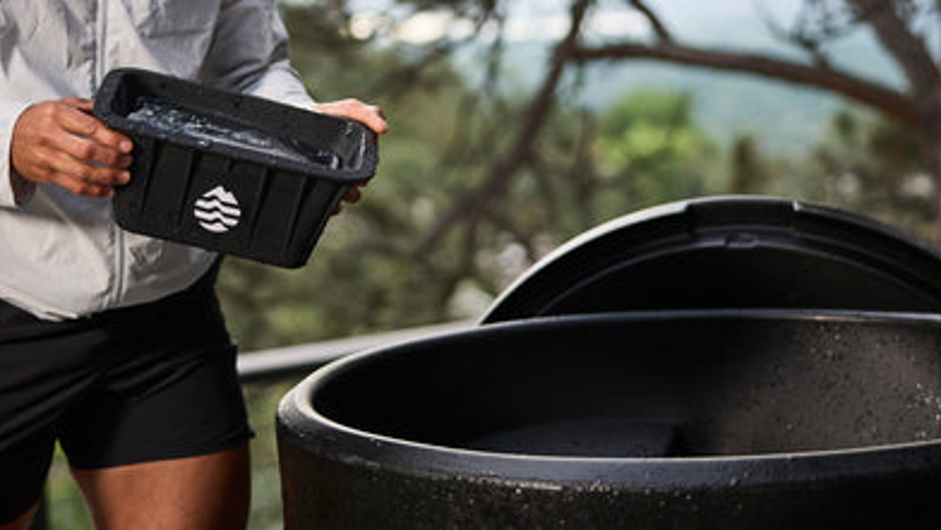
Work out how far the barrel lid is from the camera's viewpoint. Round it.
=> 3.1m.
